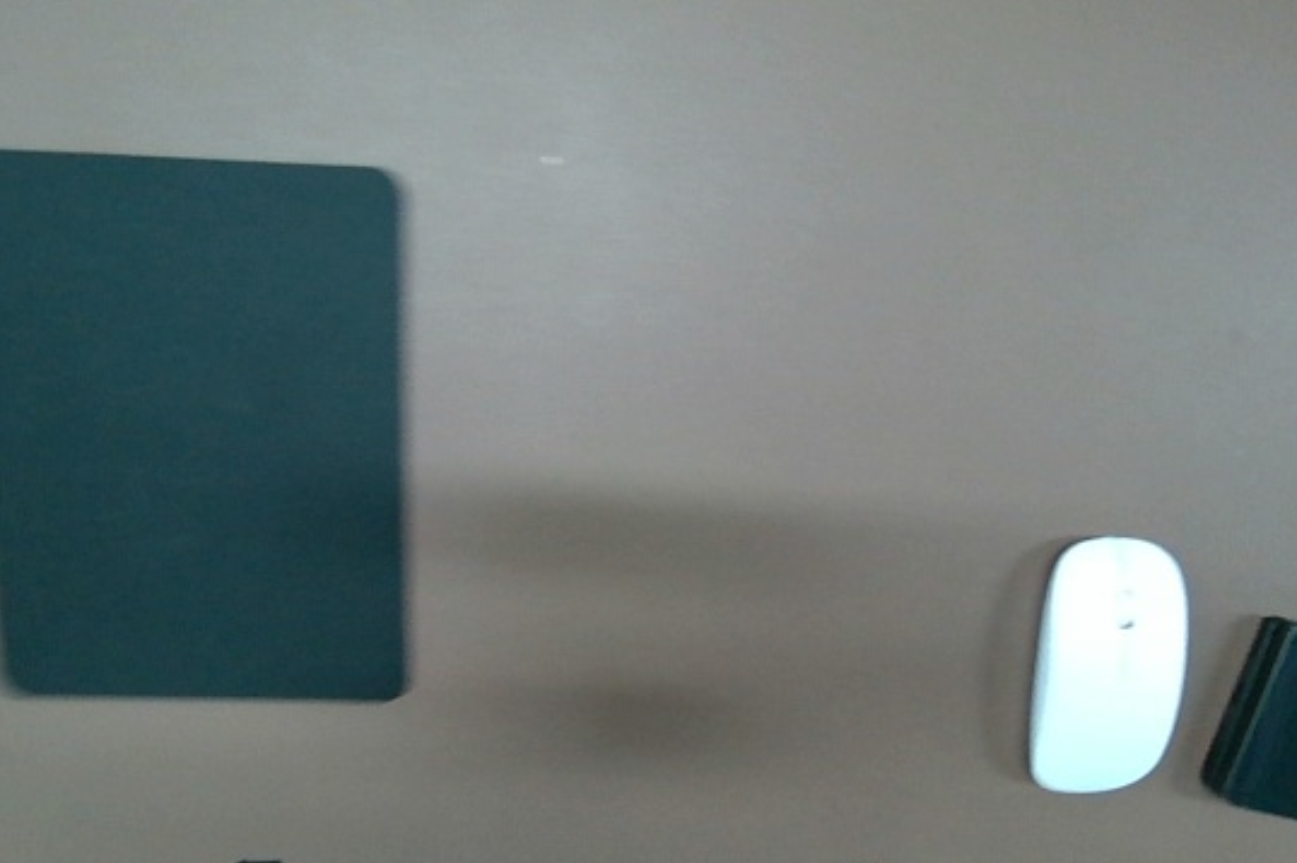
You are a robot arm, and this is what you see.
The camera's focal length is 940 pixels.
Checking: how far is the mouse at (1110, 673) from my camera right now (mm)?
Approx. 385 millimeters.
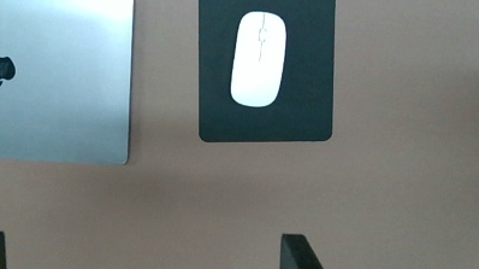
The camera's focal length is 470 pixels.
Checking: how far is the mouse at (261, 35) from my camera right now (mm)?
Approx. 560 millimeters.
